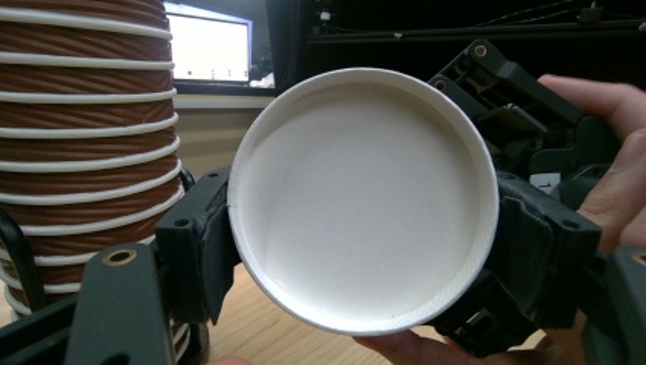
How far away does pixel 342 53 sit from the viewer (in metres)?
1.50

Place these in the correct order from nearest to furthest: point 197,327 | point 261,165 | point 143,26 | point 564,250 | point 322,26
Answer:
point 564,250, point 261,165, point 143,26, point 197,327, point 322,26

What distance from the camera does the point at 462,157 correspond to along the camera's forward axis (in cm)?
9.0

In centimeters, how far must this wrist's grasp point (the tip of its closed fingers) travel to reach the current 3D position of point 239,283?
23.8

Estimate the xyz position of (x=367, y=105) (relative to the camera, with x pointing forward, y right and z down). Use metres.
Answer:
(0.093, 0.013, -0.022)

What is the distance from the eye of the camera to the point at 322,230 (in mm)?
92

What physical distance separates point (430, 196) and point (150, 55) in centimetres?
13.5

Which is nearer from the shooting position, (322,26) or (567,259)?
(567,259)

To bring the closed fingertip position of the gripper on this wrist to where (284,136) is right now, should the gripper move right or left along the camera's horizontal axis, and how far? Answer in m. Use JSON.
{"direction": "left", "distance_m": 0.021}

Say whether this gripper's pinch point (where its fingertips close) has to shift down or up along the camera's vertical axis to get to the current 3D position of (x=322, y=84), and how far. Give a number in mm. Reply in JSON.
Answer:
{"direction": "up", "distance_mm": 29}

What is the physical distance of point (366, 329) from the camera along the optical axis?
77mm

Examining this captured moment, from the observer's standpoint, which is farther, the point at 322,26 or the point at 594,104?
the point at 322,26

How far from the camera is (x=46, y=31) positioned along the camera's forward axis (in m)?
0.12

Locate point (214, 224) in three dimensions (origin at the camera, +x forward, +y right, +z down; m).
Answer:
(0.079, -0.026, 0.010)

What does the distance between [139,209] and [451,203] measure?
138mm

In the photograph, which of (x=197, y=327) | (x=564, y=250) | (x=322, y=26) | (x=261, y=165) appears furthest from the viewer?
(x=322, y=26)

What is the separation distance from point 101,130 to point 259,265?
9.8 cm

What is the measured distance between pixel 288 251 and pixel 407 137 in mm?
46

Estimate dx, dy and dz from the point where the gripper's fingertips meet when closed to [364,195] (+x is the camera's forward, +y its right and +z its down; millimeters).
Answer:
(-19, 2, 2)

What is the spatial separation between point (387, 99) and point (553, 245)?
53 mm

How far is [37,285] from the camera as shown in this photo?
0.449 feet

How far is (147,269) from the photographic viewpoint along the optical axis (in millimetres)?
64

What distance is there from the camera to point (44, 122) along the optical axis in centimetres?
12.6

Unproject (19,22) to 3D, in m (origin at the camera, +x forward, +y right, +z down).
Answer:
(0.117, -0.108, -0.057)

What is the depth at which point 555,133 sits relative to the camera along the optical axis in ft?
0.48

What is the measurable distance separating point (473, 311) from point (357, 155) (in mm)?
97

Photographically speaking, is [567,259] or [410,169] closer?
[567,259]
